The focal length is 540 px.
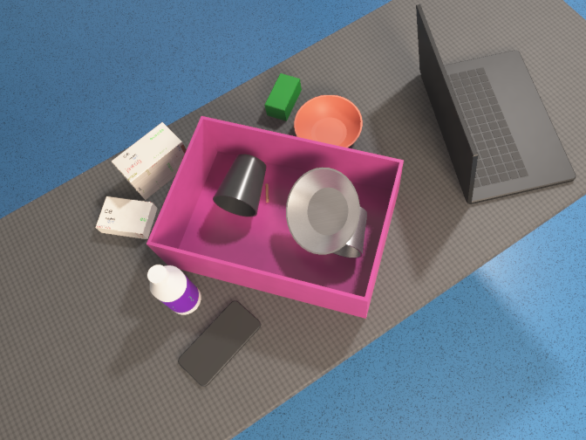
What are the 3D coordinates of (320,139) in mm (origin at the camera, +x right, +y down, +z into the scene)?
(56, -164, 1106)

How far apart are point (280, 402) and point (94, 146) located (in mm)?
1570

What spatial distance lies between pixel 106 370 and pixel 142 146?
0.412m

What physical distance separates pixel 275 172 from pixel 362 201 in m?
0.183

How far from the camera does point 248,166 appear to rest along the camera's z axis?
3.323 ft

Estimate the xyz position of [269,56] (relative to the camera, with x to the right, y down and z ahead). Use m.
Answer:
(-0.094, -0.675, 2.256)

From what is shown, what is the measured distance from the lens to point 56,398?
0.964 metres

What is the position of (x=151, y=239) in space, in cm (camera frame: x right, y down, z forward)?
(-23.7, 3.3, 93.0)

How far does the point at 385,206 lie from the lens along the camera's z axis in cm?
103.5

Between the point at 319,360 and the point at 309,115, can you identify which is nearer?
the point at 319,360

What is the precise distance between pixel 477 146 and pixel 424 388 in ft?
3.039

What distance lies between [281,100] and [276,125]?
53 millimetres

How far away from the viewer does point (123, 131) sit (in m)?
2.182

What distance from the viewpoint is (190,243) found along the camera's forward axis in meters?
1.048

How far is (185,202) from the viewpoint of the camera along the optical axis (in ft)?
3.364

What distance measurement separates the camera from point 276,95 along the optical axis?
1.114 m

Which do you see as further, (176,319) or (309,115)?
(309,115)

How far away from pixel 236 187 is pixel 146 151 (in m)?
0.196

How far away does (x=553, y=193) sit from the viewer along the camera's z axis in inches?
39.85

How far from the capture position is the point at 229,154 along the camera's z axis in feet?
3.657
